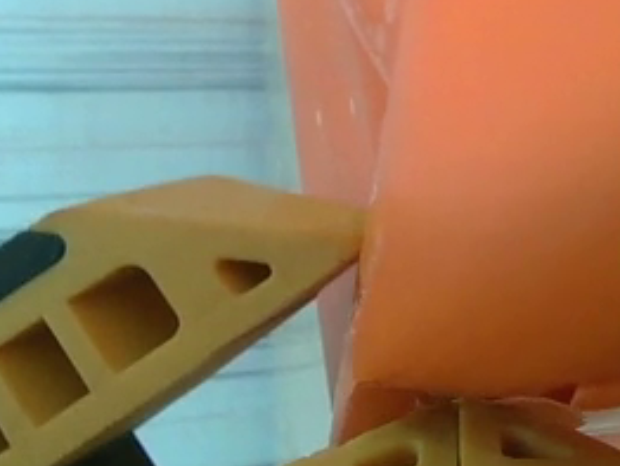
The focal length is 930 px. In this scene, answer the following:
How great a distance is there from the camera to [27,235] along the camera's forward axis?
11.9 centimetres

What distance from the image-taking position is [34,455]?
118 millimetres

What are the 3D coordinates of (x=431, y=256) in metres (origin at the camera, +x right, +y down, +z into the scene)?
(0.012, 0.002, 0.088)

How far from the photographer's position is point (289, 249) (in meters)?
0.113

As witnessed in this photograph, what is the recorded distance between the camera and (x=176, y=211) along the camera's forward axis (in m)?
0.118

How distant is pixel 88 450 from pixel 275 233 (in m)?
0.034

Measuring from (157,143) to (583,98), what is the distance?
61.4 cm

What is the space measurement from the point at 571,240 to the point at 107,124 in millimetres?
612

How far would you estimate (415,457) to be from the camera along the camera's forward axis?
0.271ft

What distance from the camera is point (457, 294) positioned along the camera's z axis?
0.285 feet

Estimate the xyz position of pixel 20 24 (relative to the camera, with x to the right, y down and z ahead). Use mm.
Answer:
(-189, -139, 639)

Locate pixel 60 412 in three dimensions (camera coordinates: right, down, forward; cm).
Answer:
(-2.8, 2.0, 11.7)

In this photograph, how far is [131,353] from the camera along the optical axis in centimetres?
11.9

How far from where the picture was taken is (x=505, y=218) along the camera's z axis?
0.265ft

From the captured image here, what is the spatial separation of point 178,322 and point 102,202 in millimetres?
18

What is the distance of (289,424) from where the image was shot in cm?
69.7
